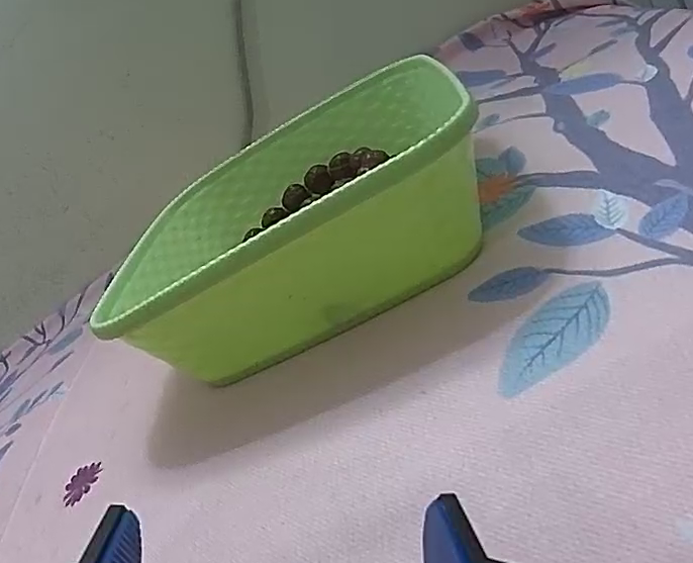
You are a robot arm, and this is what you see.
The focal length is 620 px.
Can you tell if the spot at (x=262, y=298) is more than 40 centimetres away from the camera? True or false?
Answer: False
What's the distance from my viewpoint to the basket located at (x=326, y=279)?
Answer: Roughly 21.4 centimetres
What's the depth of the spot at (x=321, y=332) in this frame?
Answer: Roughly 23.3 centimetres
